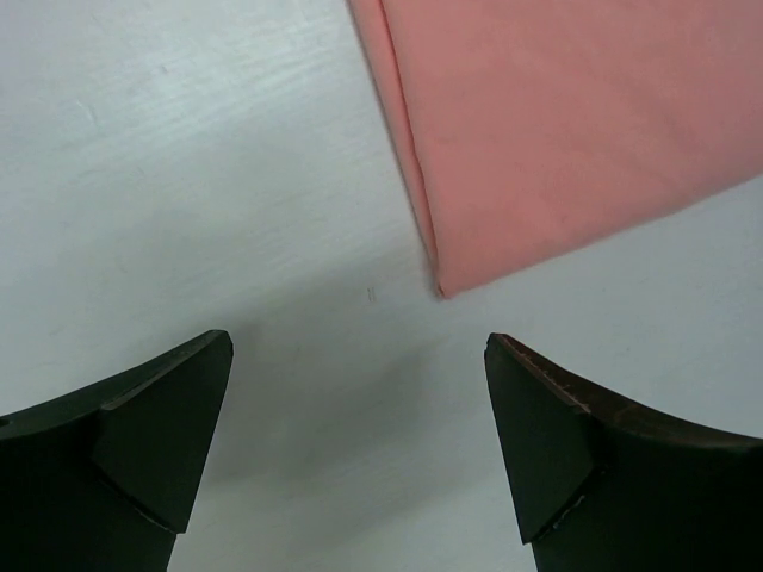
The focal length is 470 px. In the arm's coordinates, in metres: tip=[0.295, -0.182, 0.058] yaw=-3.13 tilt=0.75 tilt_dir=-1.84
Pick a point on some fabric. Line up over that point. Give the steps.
Fabric: at (557, 124)
Going straight down, the gripper lands at: (333, 312)
Gap right in the image ≈ 0.096 m
Gap up in the image ≈ 0.077 m
Image right, in the arm's axes = (cos(yaw), sin(yaw)) = (cos(-3.13), sin(-3.13)) = (-1.000, -0.012)
Image up, in the arm's axes = (-sin(yaw), cos(yaw)) = (0.012, -1.000)
Move = gap right × image right + gap up × image up = 0.096 × (-1.000, -0.012) + 0.077 × (0.012, -1.000) = (-0.095, -0.078) m
Target = tip + move = (0.295, -0.182) + (-0.095, -0.078) = (0.200, -0.260) m
Distance to move = √((-0.095)² + (-0.078)²) = 0.123 m
Lined up before moving (within 0.02 m)? 0.123 ≥ 0.02, so no
